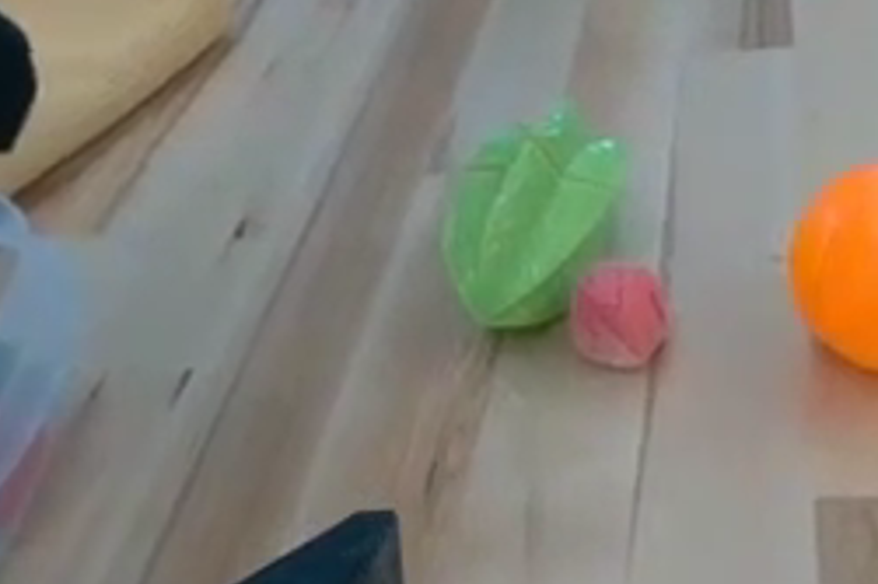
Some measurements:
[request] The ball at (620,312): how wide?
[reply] 2.6 centimeters.
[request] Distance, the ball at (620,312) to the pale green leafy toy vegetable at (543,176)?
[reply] 5.0 centimeters.
